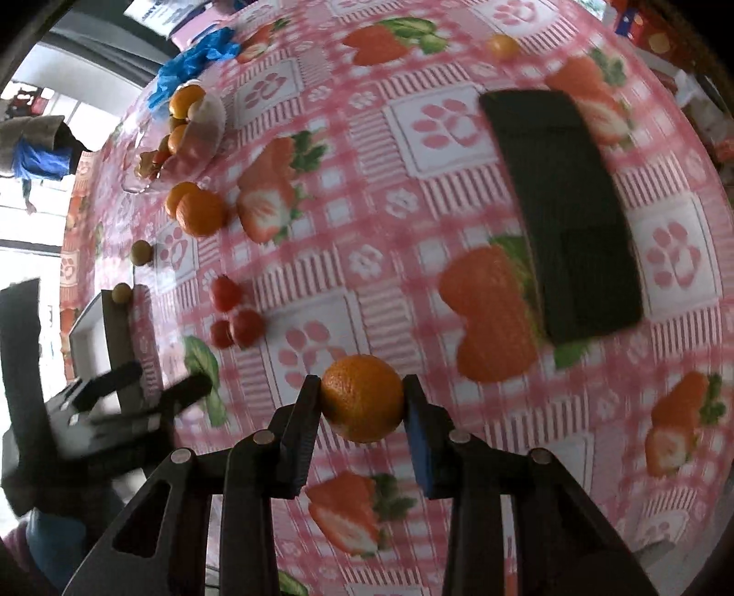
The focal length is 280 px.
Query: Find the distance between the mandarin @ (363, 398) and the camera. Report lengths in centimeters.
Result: 10.0 centimeters
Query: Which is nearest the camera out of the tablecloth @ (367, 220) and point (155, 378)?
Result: The tablecloth @ (367, 220)
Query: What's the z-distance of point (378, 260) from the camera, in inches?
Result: 6.5 inches
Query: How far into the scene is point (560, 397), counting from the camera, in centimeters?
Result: 13.2 centimeters
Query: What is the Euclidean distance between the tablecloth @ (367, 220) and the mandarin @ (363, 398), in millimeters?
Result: 111 millimeters
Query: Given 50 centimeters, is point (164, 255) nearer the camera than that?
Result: Yes
